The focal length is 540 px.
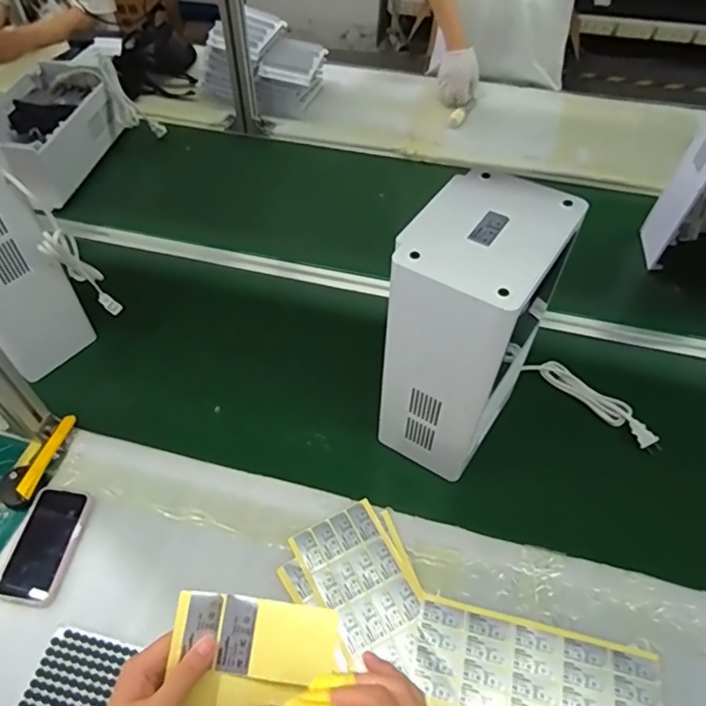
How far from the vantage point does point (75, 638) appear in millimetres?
621

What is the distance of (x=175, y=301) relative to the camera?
3.075ft

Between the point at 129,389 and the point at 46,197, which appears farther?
the point at 46,197

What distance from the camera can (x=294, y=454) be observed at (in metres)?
0.978

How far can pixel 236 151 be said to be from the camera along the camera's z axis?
1.344 metres

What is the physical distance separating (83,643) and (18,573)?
0.406 feet

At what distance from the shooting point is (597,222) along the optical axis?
114.4 cm

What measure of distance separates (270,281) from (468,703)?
718mm

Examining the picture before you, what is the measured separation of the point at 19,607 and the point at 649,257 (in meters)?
1.163

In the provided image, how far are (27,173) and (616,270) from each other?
116.2 centimetres

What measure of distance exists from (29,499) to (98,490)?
90mm

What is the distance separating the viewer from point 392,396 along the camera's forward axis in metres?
0.701

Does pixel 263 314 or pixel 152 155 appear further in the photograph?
pixel 152 155

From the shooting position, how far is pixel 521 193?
61.1cm

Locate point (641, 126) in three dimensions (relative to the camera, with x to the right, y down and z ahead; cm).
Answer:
(65.4, -51.1, 131.2)

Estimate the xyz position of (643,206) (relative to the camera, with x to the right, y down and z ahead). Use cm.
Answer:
(56.5, -28.2, 111.4)

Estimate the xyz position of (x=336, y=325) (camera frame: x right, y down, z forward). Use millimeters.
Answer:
(-32, -47, 994)

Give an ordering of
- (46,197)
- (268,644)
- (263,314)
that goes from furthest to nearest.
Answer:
(46,197) → (263,314) → (268,644)

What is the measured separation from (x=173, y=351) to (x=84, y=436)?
0.219m

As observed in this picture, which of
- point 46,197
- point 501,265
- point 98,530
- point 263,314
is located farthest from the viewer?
point 46,197

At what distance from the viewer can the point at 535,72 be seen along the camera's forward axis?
142.3 cm

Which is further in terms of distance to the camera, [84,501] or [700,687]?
[84,501]

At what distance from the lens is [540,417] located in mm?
879
